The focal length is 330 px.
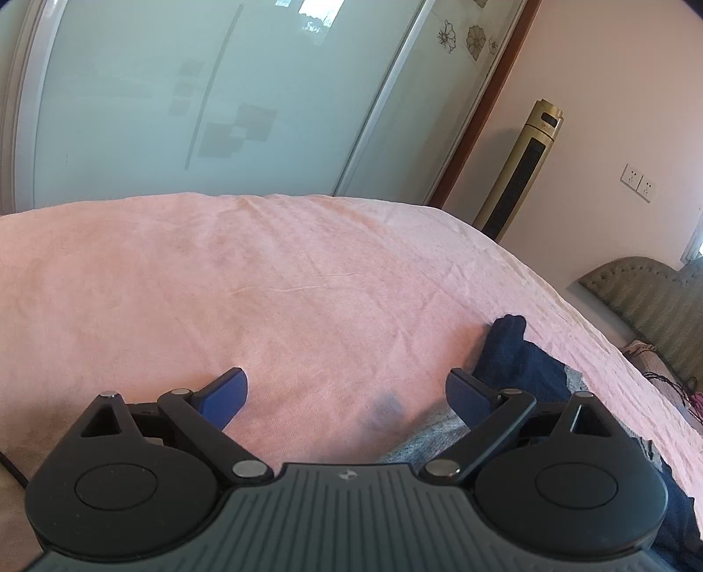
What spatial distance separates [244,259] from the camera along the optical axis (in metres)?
0.214

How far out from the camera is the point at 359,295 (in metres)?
0.237

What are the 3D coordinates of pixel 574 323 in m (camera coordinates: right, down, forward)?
(0.374, 0.047, 0.447)

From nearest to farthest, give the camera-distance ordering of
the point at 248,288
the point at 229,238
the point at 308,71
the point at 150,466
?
the point at 150,466, the point at 248,288, the point at 229,238, the point at 308,71

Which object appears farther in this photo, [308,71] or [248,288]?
[308,71]

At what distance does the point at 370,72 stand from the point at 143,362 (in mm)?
742

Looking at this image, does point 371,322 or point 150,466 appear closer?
point 150,466

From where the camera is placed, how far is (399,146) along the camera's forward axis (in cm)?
94.4

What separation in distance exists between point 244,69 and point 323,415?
0.537 m

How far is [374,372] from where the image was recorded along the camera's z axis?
17.8 cm

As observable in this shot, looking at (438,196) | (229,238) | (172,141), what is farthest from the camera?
(438,196)

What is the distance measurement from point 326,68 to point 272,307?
578 mm

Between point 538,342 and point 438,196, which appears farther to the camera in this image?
point 438,196

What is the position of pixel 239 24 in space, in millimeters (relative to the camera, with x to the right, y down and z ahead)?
(-164, -417, 366)

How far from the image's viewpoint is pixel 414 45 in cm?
68.3

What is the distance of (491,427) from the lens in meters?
0.074

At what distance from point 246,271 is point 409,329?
0.117 meters

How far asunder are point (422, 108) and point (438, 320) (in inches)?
35.42

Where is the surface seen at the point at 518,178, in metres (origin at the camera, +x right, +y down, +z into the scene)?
(0.600, -0.402, 0.989)

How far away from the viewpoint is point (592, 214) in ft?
3.284

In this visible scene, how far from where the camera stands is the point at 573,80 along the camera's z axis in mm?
907

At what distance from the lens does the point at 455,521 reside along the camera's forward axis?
0.045 metres

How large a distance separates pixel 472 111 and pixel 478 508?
147.1 centimetres
